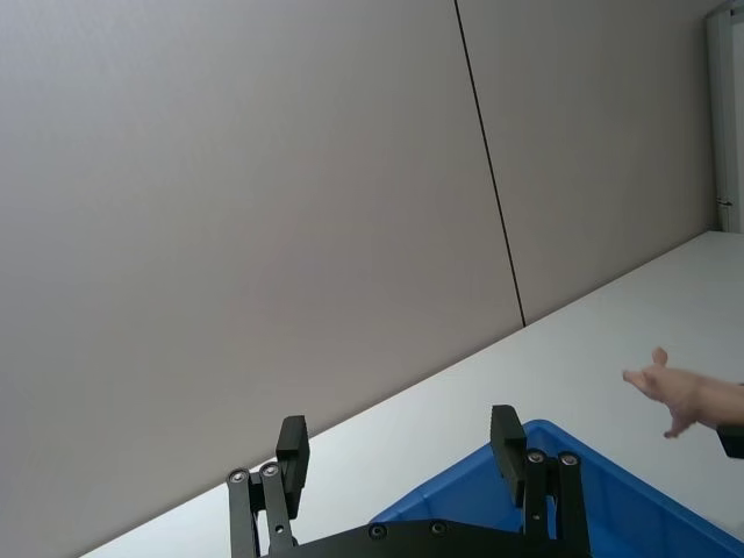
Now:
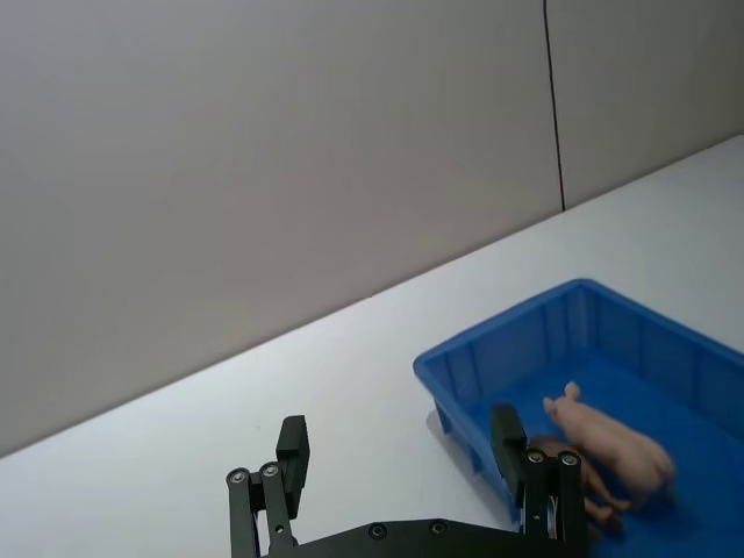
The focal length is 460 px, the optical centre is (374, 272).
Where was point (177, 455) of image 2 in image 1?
out of view
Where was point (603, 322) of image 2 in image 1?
hidden
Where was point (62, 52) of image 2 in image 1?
[12, 207]
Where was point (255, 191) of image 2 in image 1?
[208, 328]
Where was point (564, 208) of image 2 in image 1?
[524, 323]
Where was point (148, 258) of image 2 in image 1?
[91, 404]
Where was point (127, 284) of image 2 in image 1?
[66, 433]
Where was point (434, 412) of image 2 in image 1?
out of view
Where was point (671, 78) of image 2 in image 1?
[611, 198]
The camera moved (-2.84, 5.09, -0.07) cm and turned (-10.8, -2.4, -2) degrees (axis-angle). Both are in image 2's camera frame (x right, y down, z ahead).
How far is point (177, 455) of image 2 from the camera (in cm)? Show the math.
Same point in image 1: out of view, so can't triangulate
Depth by eye ≈ 44.9 cm
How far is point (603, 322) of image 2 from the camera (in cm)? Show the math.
Same point in image 1: hidden, so can't triangulate
Depth by eye ≈ 39.0 cm
